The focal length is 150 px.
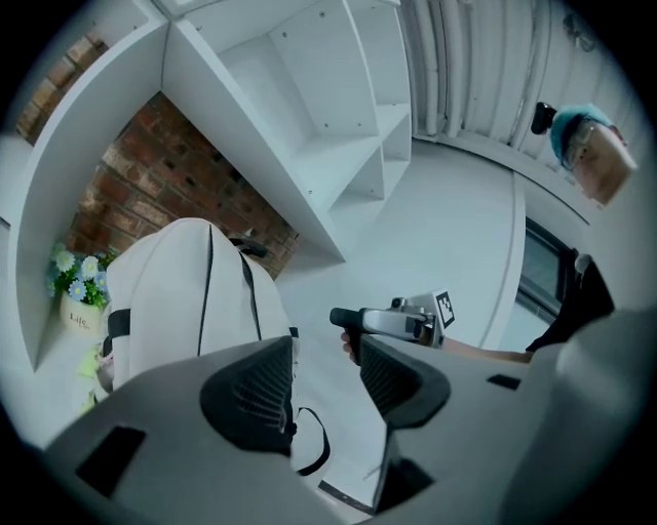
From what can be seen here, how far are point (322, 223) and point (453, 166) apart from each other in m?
1.326

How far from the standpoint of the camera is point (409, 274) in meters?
0.768

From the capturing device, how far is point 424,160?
1035 millimetres

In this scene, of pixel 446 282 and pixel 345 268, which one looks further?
pixel 446 282

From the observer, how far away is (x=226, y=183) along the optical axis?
1.281 feet

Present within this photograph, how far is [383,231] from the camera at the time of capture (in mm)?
915

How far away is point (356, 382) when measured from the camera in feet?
1.415

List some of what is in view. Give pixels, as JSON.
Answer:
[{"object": "backpack", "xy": [184, 297]}]

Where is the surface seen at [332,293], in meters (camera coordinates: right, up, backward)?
(0.012, -0.121, -0.568)

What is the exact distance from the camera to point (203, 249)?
178mm

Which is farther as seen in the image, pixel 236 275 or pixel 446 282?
pixel 446 282

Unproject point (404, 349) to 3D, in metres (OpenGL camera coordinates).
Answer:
(0.048, -0.056, -0.085)

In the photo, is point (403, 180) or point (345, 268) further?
point (403, 180)

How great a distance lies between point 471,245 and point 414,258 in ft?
1.189

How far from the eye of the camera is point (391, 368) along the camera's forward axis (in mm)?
77

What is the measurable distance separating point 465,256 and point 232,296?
3.319 feet

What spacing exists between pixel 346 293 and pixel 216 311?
444 millimetres

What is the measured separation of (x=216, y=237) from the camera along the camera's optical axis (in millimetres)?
202
